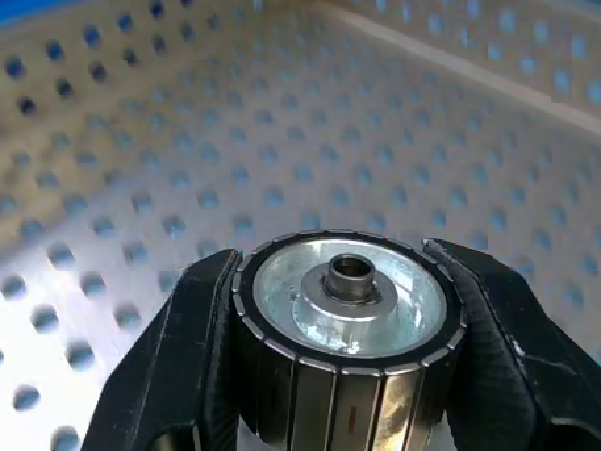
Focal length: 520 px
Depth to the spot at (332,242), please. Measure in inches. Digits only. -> 3.6
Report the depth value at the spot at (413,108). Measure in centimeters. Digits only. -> 22.0
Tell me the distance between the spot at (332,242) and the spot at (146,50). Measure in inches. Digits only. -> 5.7
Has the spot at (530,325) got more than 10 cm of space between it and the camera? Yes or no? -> no
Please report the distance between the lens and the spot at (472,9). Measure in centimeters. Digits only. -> 22.9
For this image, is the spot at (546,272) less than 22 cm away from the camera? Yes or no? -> yes
